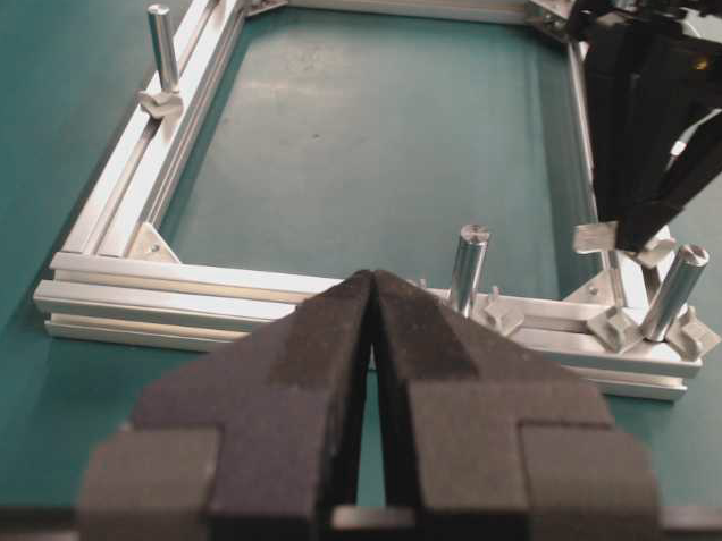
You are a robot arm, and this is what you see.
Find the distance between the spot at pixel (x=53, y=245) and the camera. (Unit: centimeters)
39.1 centimeters
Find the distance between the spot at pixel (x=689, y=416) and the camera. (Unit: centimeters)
33.2 centimeters
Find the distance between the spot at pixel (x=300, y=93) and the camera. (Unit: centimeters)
49.4 centimeters
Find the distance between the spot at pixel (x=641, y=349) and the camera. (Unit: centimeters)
32.5 centimeters
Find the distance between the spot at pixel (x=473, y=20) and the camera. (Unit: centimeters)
57.1 centimeters
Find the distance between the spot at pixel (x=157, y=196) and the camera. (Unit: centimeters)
39.3 centimeters
